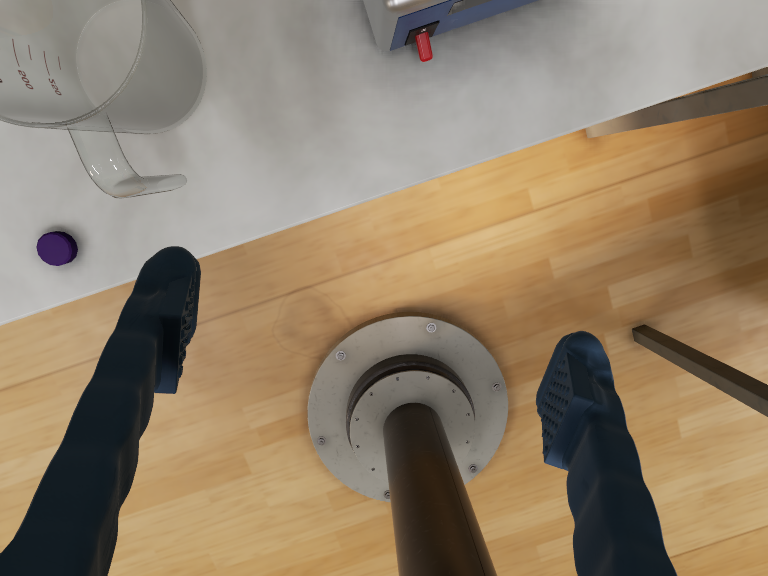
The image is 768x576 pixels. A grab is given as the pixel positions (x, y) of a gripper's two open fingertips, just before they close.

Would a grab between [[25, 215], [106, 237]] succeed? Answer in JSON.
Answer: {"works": false, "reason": "slips"}

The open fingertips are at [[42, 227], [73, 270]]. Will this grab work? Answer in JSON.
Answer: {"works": true}

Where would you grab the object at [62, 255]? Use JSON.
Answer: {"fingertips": [[50, 218], [71, 276]]}

